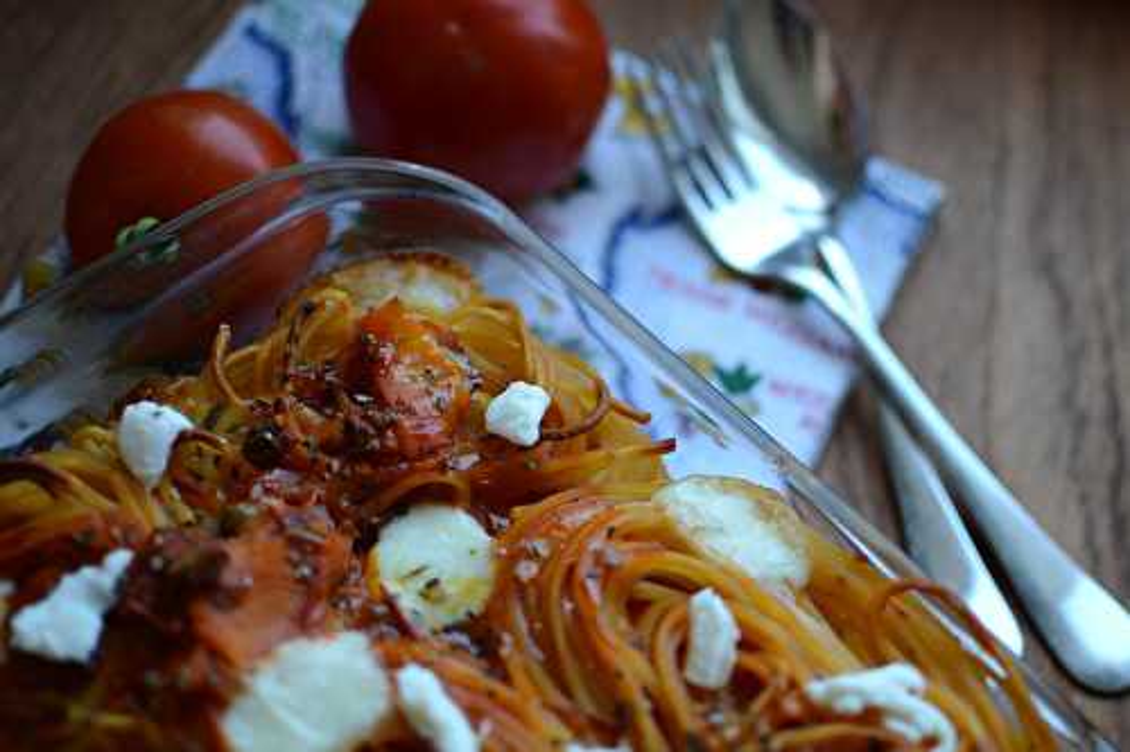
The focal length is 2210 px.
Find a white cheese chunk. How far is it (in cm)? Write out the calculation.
Position in the image: (740, 527)
Edges: (665, 486), (807, 570)
Size in the image = sqrt((807 - 665)^2 + (570 - 486)^2) = 165 px
Physical size: about 3.3 cm
Distance = focal length * physical size / size in the image = 2210 * 3.3 / 165 = 44.2 cm
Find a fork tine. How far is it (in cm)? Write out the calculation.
Position in the image: (683, 129)
Edges: (656, 57), (715, 204)
Size in the image = sqrt((715 - 656)^2 + (204 - 57)^2) = 158 px
Physical size: about 4.3 cm
Distance = focal length * physical size / size in the image = 2210 * 4.3 / 158 = 60.1 cm
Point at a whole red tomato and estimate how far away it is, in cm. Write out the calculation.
Position in the image: (177, 181)
Edges: (148, 98), (238, 328)
Size in the image = sqrt((238 - 148)^2 + (328 - 98)^2) = 247 px
Physical size: about 5.8 cm
Distance = focal length * physical size / size in the image = 2210 * 5.8 / 247 = 51.9 cm
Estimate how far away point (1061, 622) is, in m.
0.512
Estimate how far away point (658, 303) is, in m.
0.561
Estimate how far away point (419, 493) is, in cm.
44.3
